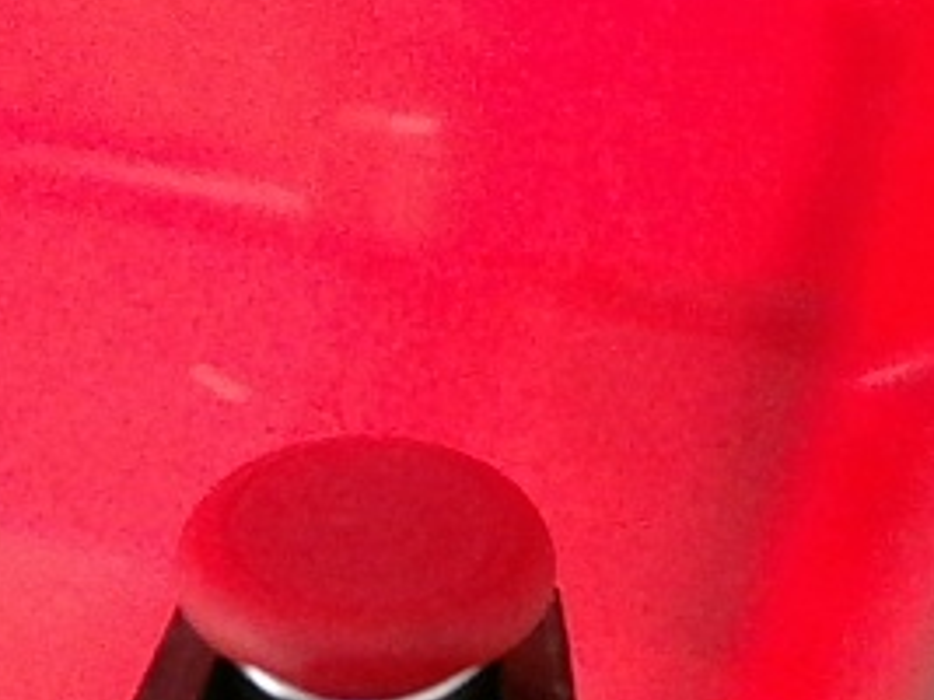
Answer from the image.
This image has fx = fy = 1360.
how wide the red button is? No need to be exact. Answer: Approx. 38 mm.
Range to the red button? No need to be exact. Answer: Approx. 137 mm.
